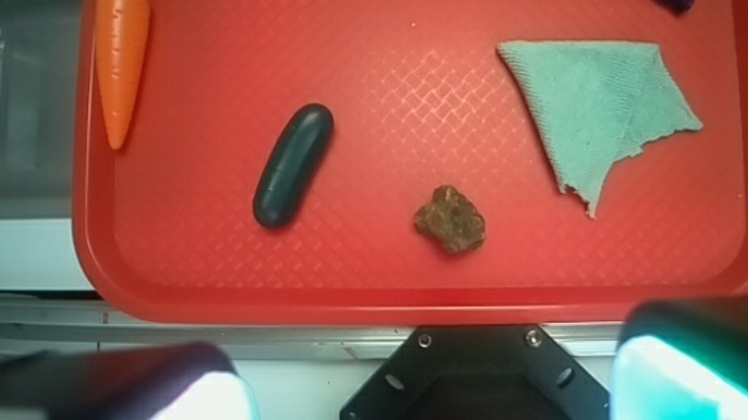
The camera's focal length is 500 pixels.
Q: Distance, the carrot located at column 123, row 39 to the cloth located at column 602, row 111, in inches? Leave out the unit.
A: 10.9
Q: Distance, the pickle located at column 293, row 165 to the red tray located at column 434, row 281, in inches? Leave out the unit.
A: 4.0
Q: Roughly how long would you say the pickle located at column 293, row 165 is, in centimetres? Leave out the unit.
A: 7.4
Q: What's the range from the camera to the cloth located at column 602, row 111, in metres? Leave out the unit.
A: 0.287
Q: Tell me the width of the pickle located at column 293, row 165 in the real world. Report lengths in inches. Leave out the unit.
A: 1.0
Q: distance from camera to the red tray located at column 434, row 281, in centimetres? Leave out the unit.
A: 28.3
